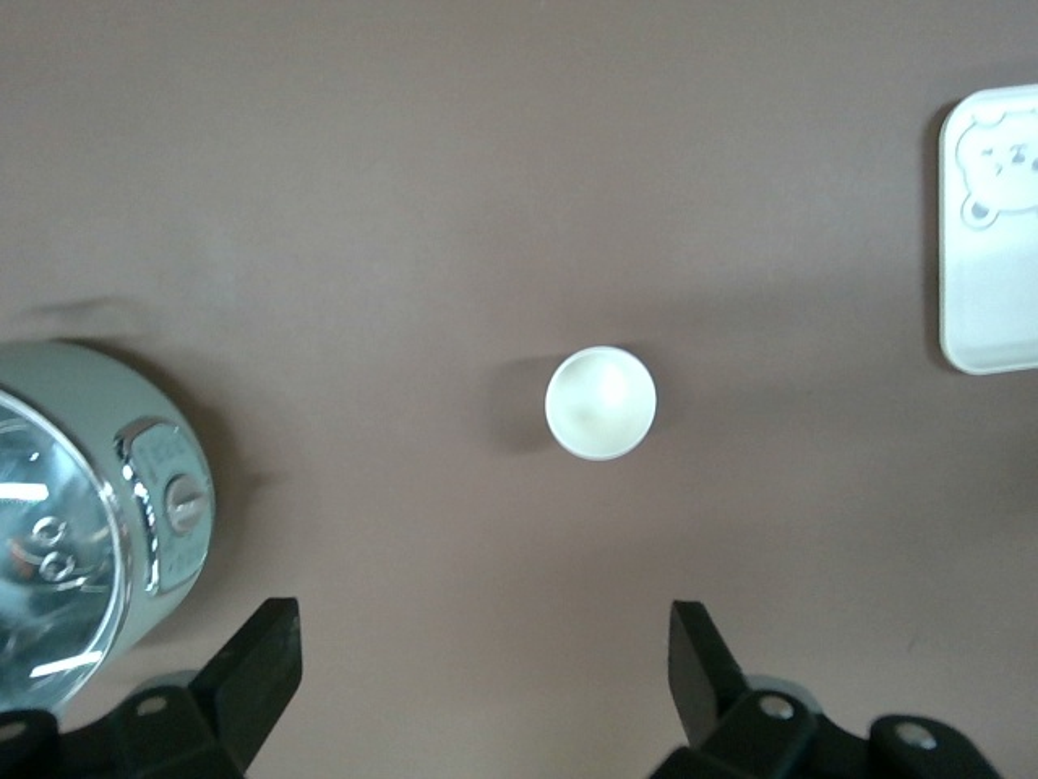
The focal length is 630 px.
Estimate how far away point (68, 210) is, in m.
0.479
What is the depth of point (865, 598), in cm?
55.7
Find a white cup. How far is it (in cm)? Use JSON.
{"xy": [600, 398], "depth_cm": 49.0}
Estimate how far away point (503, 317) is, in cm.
50.6
